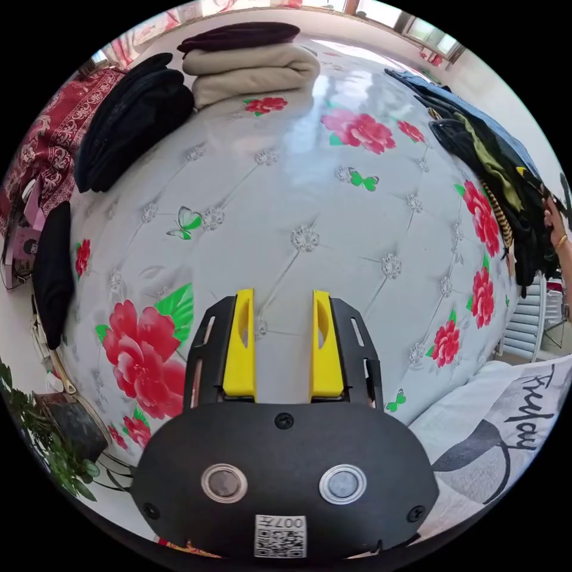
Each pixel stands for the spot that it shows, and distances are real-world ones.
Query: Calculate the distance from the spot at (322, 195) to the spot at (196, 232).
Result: 15.3 cm
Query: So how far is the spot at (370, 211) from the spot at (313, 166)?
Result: 9.2 cm
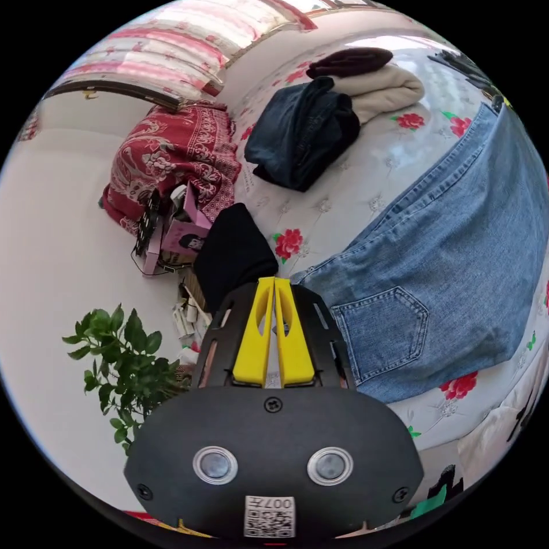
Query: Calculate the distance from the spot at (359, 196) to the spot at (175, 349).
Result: 87.6 cm
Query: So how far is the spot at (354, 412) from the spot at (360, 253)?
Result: 26.4 cm
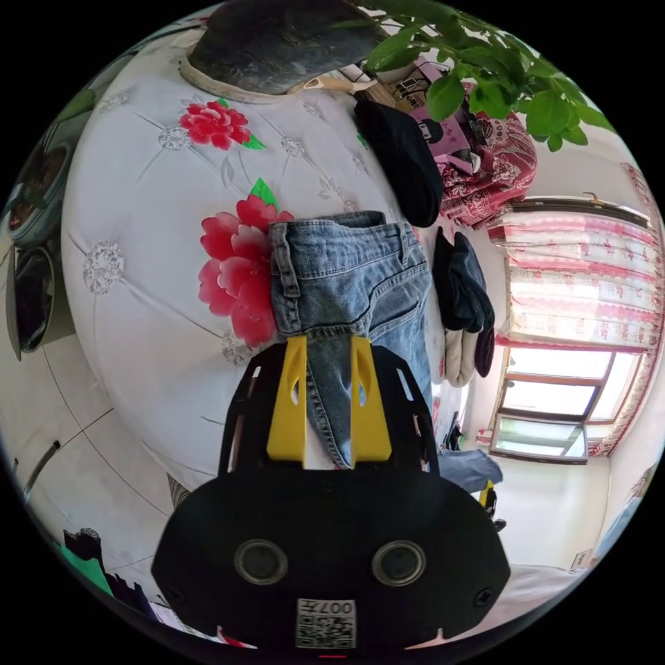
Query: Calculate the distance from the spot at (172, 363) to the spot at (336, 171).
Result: 26.4 cm
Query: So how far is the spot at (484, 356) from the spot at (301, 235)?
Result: 75.1 cm
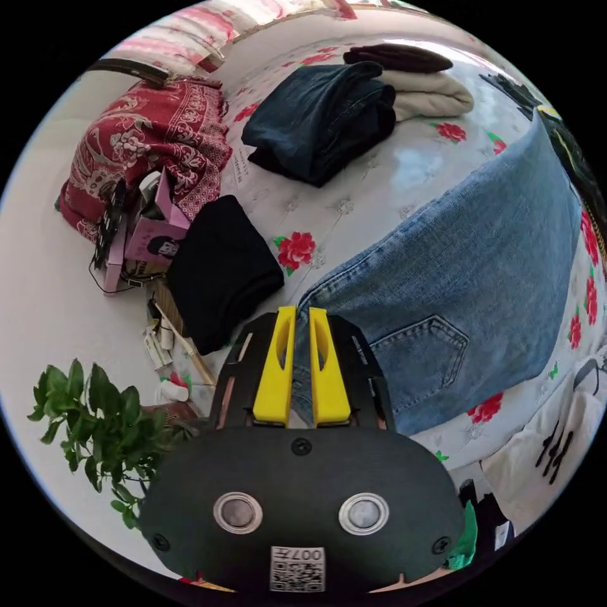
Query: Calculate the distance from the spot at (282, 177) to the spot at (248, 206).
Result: 10.3 cm
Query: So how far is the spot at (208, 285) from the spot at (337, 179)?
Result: 32.6 cm
